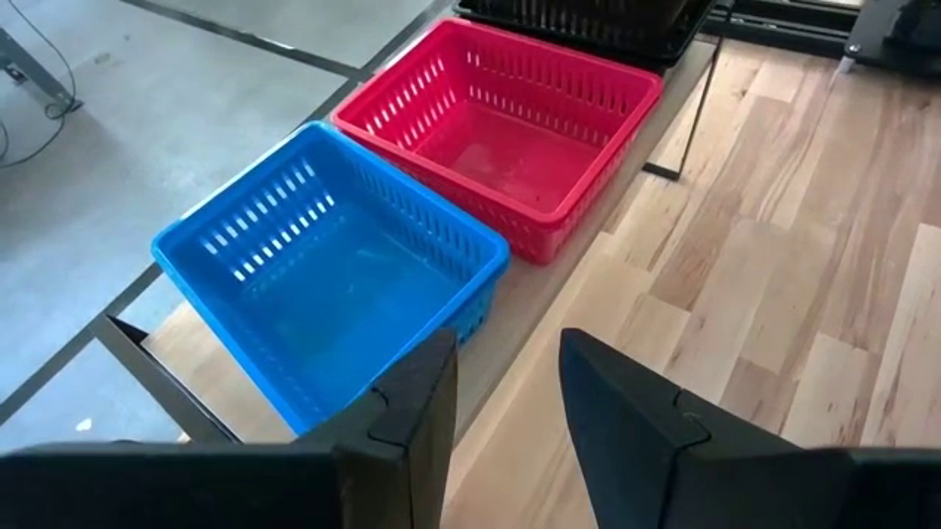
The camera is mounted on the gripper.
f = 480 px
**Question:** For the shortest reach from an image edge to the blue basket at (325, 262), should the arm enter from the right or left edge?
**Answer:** left

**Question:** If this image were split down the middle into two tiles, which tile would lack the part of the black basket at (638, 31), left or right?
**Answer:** left

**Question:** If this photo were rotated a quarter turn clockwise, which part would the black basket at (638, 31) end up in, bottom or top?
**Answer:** bottom

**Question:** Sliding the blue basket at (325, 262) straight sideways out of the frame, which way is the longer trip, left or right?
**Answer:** right

